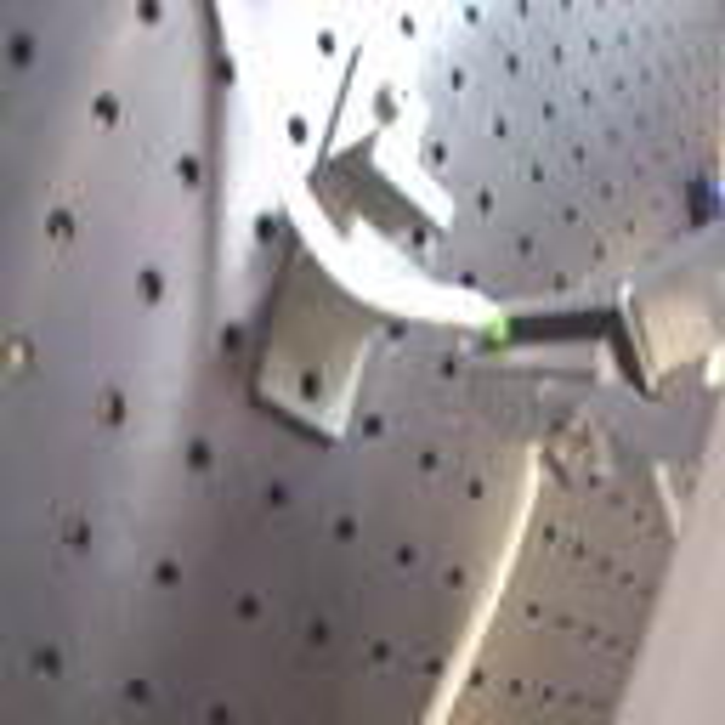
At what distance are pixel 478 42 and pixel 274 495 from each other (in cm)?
14.6

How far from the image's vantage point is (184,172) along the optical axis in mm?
154

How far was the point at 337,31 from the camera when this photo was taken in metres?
0.174

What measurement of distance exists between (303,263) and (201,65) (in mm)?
50

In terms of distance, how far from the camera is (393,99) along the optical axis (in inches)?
6.97

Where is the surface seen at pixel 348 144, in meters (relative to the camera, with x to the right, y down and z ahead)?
(-0.006, -0.050, 0.172)

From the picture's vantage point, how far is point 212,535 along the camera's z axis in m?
0.150

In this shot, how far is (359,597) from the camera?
17.9 centimetres

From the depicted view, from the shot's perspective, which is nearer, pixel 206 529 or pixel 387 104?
pixel 206 529

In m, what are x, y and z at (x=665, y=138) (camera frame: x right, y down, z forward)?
(0.173, -0.100, 0.308)

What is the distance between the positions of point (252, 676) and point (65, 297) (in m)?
0.092

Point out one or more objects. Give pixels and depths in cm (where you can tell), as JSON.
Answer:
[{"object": "cable", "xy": [387, 297]}, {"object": "clip", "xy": [325, 337], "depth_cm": 16.8}]

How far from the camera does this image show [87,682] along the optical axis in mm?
129

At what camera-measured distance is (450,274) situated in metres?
0.201

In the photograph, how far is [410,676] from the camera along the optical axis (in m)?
0.191

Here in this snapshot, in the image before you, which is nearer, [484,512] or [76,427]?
[76,427]

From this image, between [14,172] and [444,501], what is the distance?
151mm

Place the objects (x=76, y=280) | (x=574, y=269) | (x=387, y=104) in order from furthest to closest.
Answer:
(x=574, y=269) → (x=387, y=104) → (x=76, y=280)
